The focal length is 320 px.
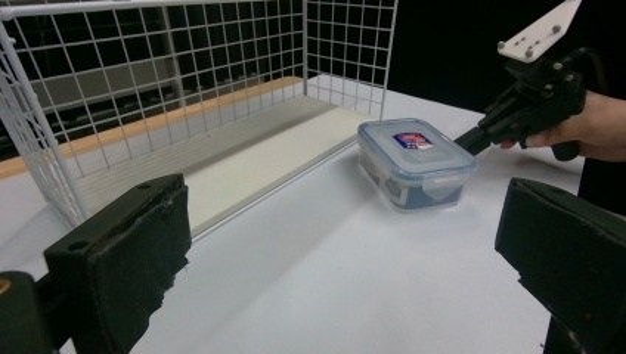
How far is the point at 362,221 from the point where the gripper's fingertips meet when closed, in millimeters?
208

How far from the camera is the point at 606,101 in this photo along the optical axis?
328mm

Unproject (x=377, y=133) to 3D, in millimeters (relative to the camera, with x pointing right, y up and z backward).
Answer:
(73, 50, -364)

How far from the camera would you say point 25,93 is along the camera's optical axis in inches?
6.70

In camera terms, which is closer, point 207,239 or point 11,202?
point 207,239

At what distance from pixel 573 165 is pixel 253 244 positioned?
1.381 feet

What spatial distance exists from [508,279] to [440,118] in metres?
0.34

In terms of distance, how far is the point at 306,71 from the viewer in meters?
0.56

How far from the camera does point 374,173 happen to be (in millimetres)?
356

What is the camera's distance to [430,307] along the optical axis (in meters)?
0.23

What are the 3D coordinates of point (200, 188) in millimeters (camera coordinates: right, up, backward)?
(-117, -11, -331)

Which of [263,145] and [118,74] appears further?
[118,74]

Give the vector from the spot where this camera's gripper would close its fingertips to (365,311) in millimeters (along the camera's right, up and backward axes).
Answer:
(28, -90, -118)

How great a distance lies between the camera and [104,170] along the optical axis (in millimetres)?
354

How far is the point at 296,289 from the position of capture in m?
0.25

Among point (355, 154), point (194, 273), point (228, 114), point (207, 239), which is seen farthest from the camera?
point (228, 114)

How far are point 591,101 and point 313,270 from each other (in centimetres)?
33.2

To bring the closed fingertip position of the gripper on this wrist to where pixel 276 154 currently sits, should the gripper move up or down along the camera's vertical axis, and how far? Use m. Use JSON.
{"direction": "up", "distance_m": 0.036}

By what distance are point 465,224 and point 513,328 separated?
0.11m

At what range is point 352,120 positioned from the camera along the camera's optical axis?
48.6 centimetres

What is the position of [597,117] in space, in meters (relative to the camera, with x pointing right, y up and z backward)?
(0.292, 0.062, -0.327)

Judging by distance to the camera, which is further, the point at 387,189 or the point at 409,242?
the point at 387,189

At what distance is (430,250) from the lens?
0.28 metres

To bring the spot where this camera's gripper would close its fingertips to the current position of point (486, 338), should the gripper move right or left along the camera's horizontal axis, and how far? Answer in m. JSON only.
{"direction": "right", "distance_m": 0.108}

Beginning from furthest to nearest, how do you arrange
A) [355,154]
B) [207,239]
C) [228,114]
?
[228,114] → [355,154] → [207,239]

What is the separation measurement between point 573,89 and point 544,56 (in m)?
0.04

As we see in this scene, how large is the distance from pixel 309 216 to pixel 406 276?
4.27 inches
